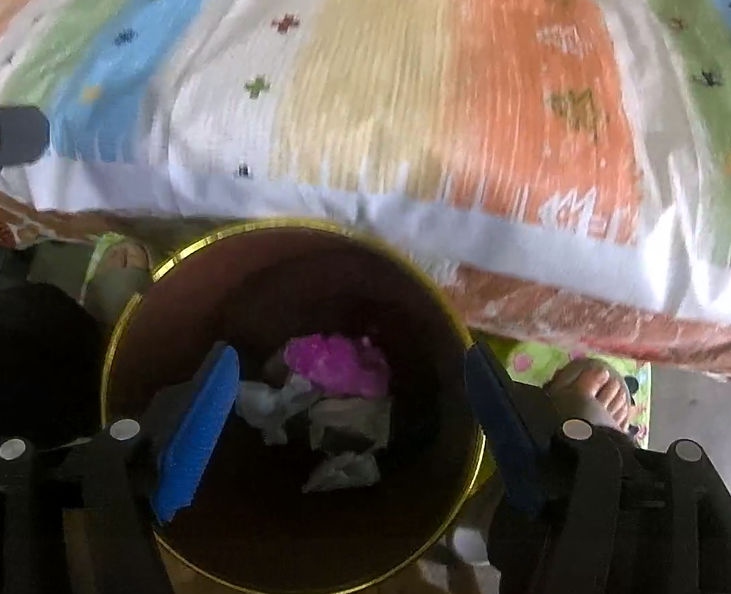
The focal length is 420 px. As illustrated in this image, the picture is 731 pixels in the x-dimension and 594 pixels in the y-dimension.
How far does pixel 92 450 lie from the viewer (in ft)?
0.216

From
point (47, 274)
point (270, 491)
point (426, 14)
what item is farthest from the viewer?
point (47, 274)

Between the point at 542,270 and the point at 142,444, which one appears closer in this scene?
the point at 142,444

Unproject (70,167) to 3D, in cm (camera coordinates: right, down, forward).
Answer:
(-22.4, -9.2, 24.8)

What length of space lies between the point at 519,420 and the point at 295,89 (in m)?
0.212

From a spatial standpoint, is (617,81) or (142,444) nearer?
(142,444)

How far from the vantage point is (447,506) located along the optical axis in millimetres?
218

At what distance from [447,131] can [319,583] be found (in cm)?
27.7

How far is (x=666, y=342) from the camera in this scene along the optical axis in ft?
0.863

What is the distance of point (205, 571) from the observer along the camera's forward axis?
0.205 metres

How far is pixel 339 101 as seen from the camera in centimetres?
21.5

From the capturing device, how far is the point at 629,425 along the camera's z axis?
442 mm

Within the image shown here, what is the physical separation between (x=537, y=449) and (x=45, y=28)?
0.522 meters

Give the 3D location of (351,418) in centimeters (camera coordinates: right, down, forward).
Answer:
(-1.4, 12.5, 41.8)

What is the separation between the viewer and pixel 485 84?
21.5cm

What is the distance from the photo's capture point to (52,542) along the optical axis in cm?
5.1

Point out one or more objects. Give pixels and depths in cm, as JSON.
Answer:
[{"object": "bed", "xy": [422, 102], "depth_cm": 21.3}, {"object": "trash bin", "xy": [192, 555], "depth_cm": 21.2}]

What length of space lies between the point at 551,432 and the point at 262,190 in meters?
0.210
